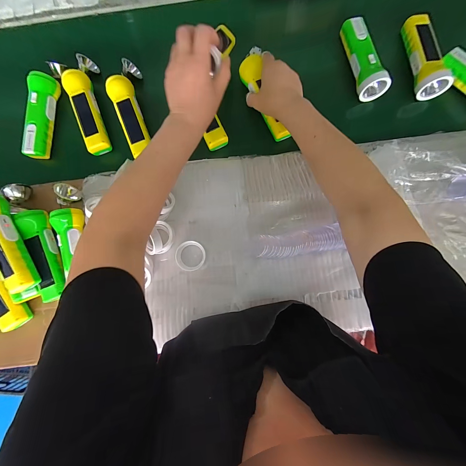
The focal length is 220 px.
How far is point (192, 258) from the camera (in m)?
0.40
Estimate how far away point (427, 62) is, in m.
0.38
